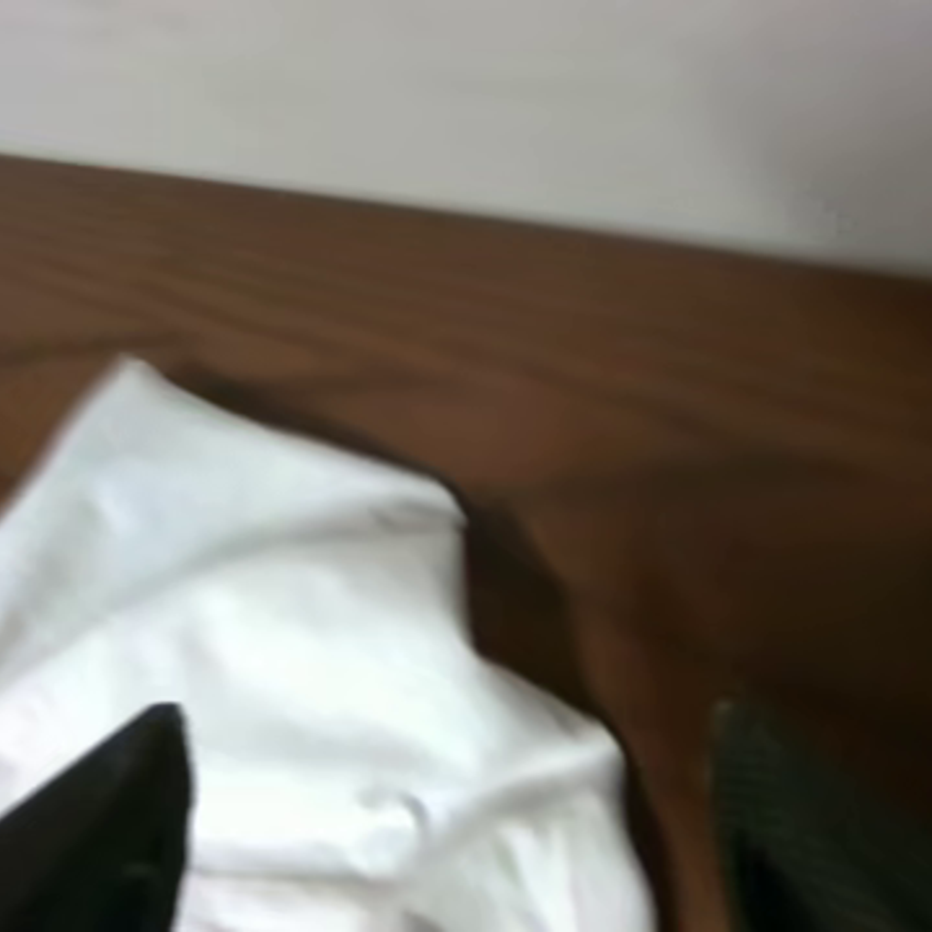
What advance is still needed to bring the fingertips level with the white cloth near 210,568? 11.3 centimeters in the pointing direction.
Which way is the white cloth near 210,568 from the fingertips, left or right, and how far? Probably 6.0 centimeters to the left.
